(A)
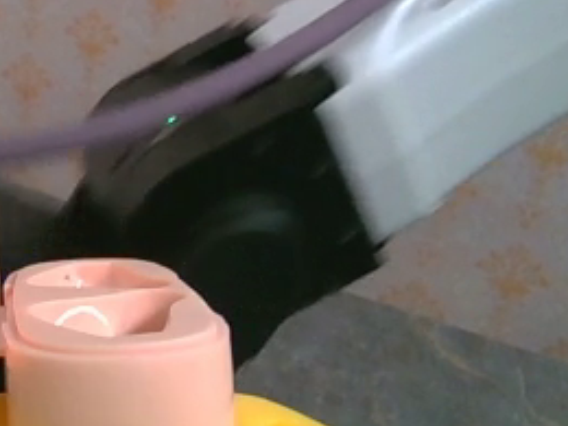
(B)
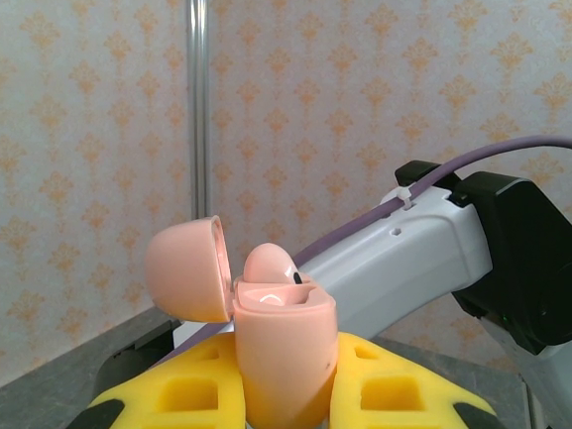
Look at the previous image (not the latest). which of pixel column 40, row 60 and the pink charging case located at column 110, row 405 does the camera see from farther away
Pixel column 40, row 60.
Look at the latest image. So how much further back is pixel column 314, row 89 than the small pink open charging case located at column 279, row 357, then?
720mm.
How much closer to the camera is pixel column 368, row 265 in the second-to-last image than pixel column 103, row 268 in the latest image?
519mm.
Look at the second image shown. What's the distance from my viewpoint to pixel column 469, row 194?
210mm.
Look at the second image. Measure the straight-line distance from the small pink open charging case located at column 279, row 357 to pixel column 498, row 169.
711mm.
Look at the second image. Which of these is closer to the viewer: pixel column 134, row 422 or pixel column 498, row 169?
Pixel column 134, row 422.
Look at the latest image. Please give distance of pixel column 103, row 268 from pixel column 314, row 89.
547mm.
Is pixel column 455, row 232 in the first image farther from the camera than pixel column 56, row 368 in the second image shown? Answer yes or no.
Yes.
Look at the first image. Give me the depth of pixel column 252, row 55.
229mm.
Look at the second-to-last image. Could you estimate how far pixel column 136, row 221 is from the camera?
204mm.
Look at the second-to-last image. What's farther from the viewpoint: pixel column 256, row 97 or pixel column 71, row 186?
Pixel column 71, row 186.
